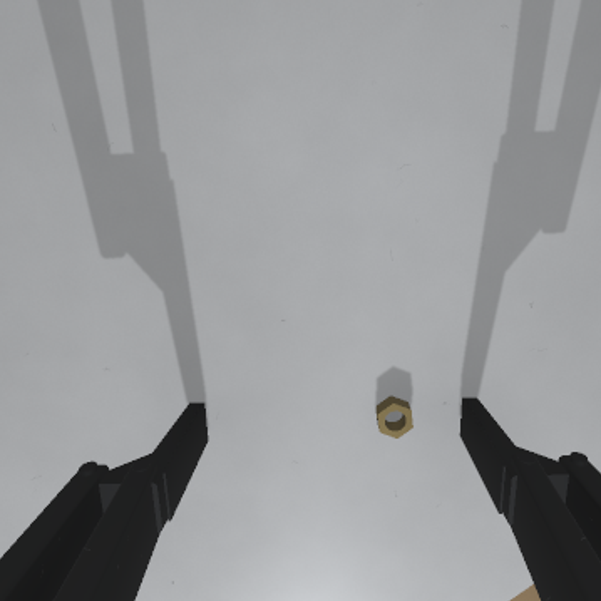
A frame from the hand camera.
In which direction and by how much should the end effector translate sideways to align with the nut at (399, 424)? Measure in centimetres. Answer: My estimate is 2.5cm to the right.
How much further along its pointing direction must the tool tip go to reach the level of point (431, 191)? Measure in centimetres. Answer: Roughly 0.7cm.
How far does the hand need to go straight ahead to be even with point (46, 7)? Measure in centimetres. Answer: 0.6cm from the fingertips.
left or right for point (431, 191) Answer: Right!
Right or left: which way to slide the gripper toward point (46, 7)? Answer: The answer is left.
